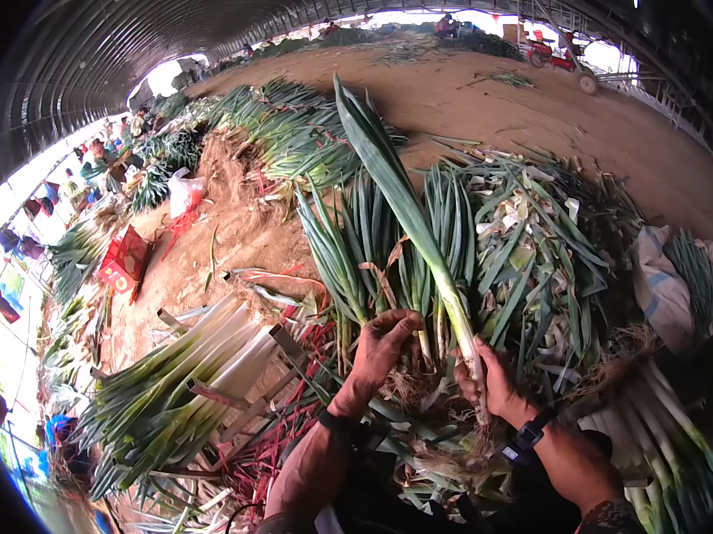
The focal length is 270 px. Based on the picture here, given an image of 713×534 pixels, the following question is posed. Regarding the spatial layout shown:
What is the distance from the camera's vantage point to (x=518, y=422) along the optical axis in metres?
0.301

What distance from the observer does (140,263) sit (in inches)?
58.18

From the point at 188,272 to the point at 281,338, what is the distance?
105.7 centimetres

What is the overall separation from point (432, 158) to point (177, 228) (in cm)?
178.2

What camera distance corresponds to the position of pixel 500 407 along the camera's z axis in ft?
1.075

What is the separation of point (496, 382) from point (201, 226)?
5.979ft

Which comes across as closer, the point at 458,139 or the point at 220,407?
the point at 220,407

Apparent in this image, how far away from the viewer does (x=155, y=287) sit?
1336 millimetres

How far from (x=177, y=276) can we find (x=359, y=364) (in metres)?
1.457

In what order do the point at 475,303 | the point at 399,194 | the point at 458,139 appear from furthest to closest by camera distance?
the point at 458,139
the point at 475,303
the point at 399,194

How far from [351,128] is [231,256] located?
1.112 m

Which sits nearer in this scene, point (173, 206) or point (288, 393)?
point (288, 393)

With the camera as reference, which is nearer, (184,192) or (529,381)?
(529,381)

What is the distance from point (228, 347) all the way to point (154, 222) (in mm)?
1876

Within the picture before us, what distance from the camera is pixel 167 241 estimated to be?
63.50 inches

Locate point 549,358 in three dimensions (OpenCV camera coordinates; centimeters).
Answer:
(64.1, 31.1, 71.0)

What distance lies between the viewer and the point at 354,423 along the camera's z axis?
0.333 m

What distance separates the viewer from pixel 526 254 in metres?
0.762

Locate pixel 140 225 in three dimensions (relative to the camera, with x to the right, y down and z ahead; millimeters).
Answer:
(-1901, -357, 1820)

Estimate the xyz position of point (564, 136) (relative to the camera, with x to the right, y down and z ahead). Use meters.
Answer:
(1.770, -1.139, 1.641)

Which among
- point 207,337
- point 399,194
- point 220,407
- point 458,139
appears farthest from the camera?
point 458,139

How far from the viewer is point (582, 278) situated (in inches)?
26.96

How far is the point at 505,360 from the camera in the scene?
72.7 centimetres
